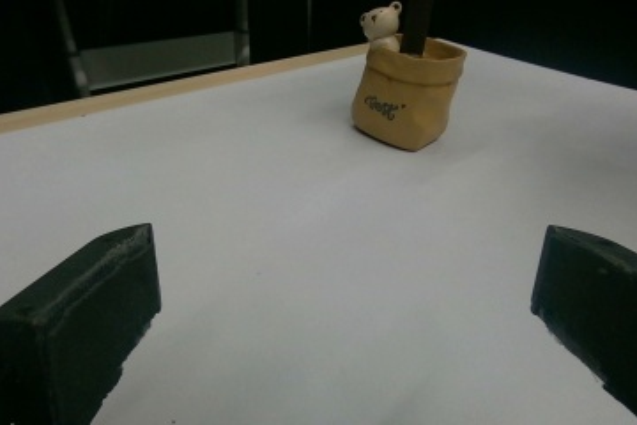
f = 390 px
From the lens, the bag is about 0.297 m away.
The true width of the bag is 0.075 m.
